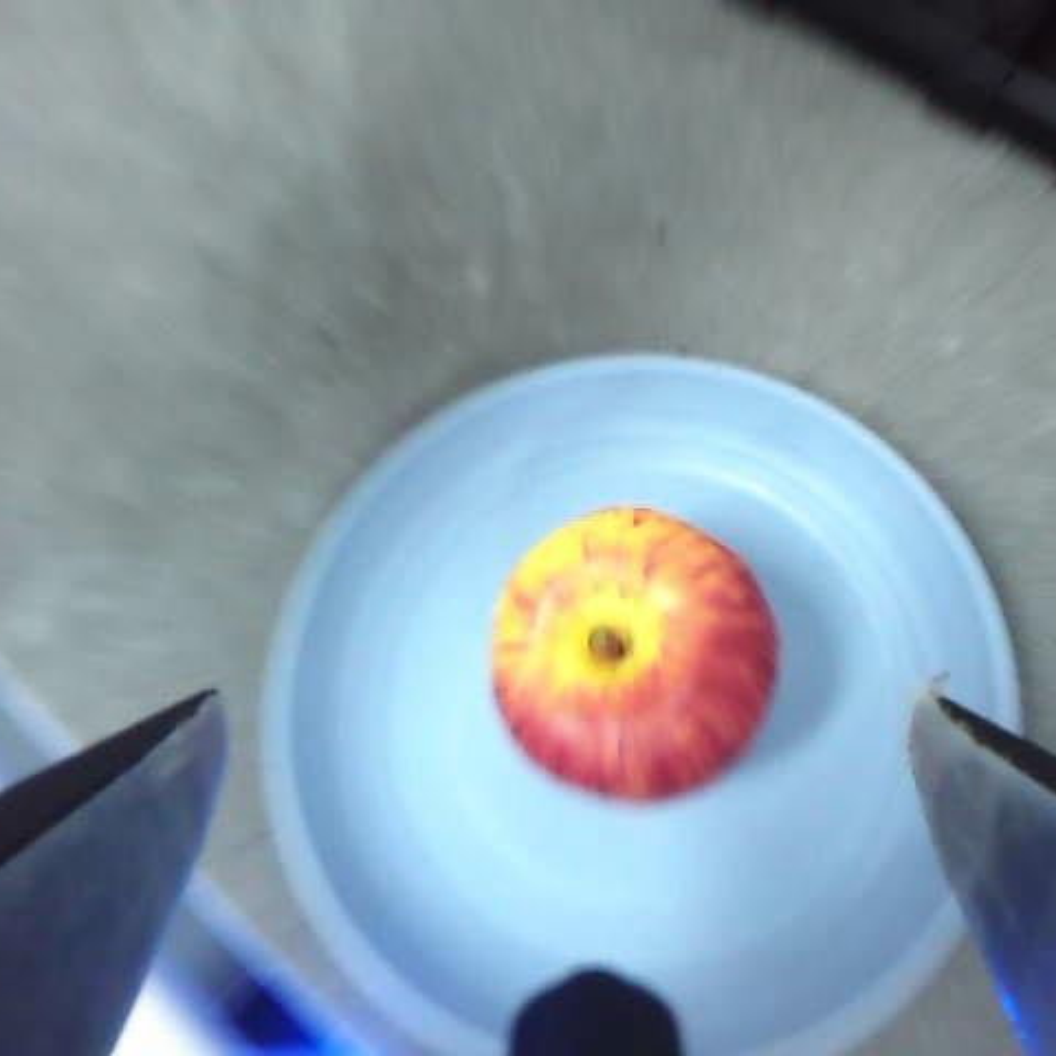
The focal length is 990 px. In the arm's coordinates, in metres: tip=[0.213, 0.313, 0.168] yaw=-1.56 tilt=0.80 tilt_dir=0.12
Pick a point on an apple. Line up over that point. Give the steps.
Apple: pixel (634, 658)
Spot straight below the gripper: (633, 850)
Error right in the picture ~ 0.004 m
Error up in the picture ~ 0.031 m
Picture right, in the arm's axes = (cos(yaw), sin(yaw)) = (cos(-1.56), sin(-1.56)) = (0.011, -1.000)
Picture up, in the arm's axes = (-sin(yaw), cos(yaw)) = (1.000, 0.011)
Move = error right * picture right + error up * picture up = 0.004 * (0.011, -1.000) + 0.031 * (1.000, 0.011) = (0.031, -0.004) m
New position = tip + move = (0.213, 0.313) + (0.031, -0.004) = (0.244, 0.309) m
Length of the move = sqrt(0.031**2 + (-0.004)**2) = 0.031 m
Already lined up (within 0.02 m)? 0.031 >= 0.02, so no
